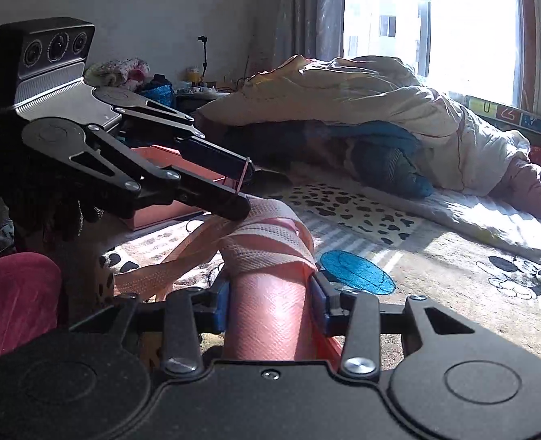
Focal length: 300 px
Check whether point (x=295, y=31) lies at a greater depth than point (x=97, y=8).
Answer: Yep.
Is the rolled pink shopping bag at pixel (x=267, y=318) in front of point (x=324, y=60), as seen from the camera?
Answer: Yep.
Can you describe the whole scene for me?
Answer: A black robot gripper in the foreground grips a pink rolled bundle above a bed with a patterned cover, while another black robot arm reaches in from the left. Rumpled bedding is piled up behind, in front of a bright window with curtains. Assorted items are cluttered in the background on the left.
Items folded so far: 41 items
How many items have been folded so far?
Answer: 41 items have been folded so far.
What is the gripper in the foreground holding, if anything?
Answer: It is holding a rolled-up pink bundle with a pale pink strap wrapped around it.
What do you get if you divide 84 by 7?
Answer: 12
Point (x=138, y=82) closer than 2000 millimeters to the lens?
Answer: Yep.
